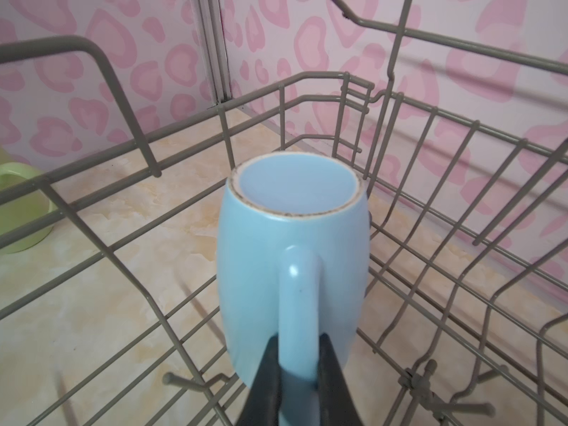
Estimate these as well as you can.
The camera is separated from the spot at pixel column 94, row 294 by 25.3 centimetres.
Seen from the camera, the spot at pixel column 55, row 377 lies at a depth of 20.8 centimetres.
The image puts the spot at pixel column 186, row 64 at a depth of 49.7 centimetres.
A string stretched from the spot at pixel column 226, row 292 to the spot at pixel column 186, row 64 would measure 53.2 centimetres.
